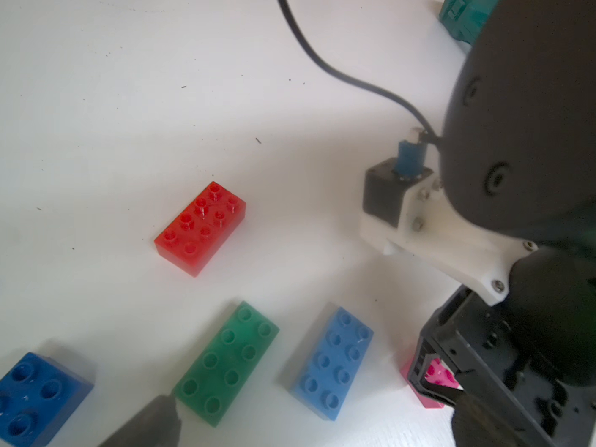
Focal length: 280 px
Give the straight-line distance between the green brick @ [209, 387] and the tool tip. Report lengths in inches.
~3.7 inches
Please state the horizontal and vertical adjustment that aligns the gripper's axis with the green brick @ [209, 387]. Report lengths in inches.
left: 2.4 inches, down: 2.0 inches
